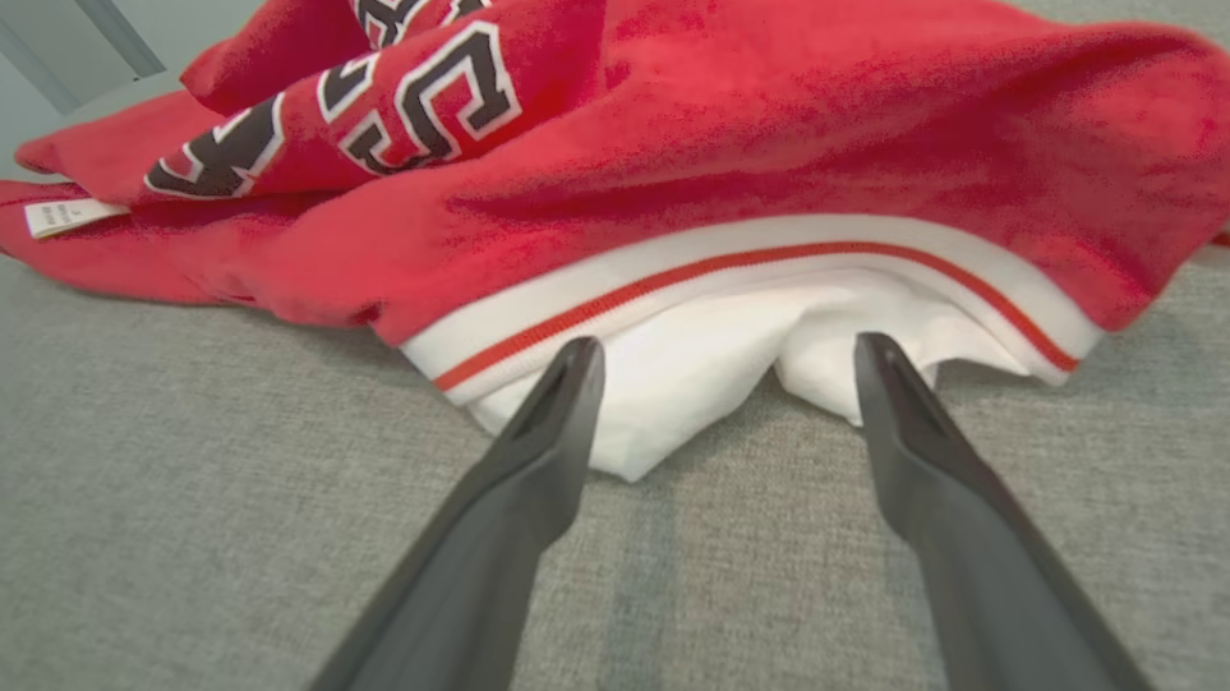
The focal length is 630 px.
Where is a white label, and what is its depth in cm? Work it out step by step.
Pixel: (55, 217)
Endpoints: (27, 223), (127, 208)
Span in the image = sqrt((127 - 27)**2 + (223 - 208)**2) = 101 px
Real span ~ 3.9 cm
Depth = focal length * real span / span in the image = 630 * 3.9 / 101 = 24.3 cm
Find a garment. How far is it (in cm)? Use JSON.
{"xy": [617, 147], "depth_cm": 11.2}
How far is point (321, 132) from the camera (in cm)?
16.7
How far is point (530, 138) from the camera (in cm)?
12.4
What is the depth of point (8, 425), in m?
0.192
